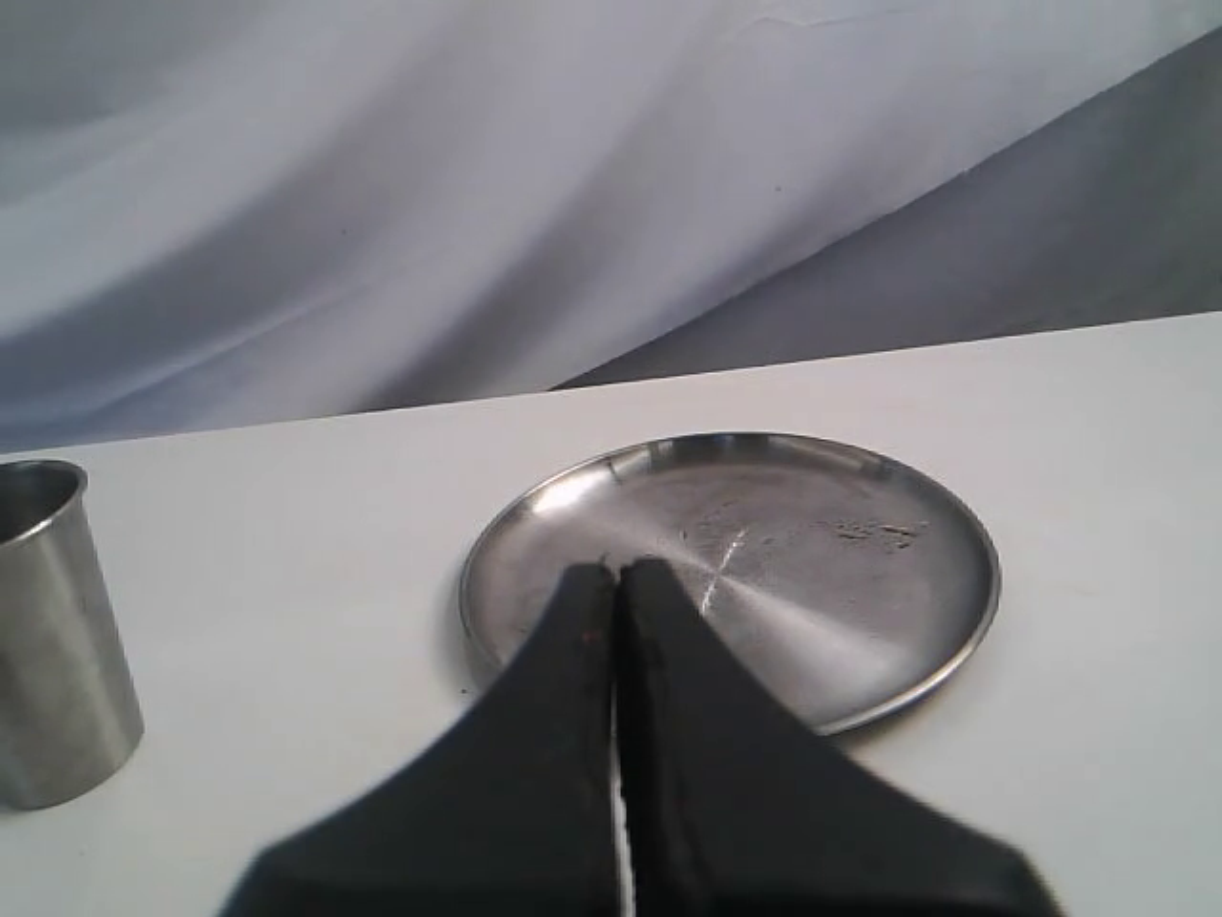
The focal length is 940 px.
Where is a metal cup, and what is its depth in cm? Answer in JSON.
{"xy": [58, 633], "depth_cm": 34.6}
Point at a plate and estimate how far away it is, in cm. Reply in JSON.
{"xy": [841, 554], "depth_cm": 43.6}
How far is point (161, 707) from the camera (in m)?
0.416
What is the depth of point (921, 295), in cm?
97.7
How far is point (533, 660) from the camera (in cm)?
8.9
